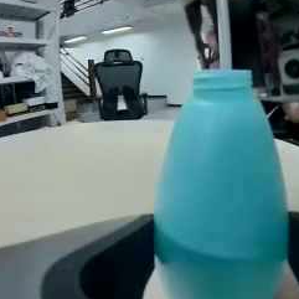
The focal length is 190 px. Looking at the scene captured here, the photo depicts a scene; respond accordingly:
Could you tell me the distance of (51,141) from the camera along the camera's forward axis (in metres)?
0.54

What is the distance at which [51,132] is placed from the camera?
2.048 ft

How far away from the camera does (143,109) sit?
222.9 centimetres

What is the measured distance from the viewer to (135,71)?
1.94 metres

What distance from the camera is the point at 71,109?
344.9 cm

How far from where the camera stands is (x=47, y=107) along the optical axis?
7.552 feet
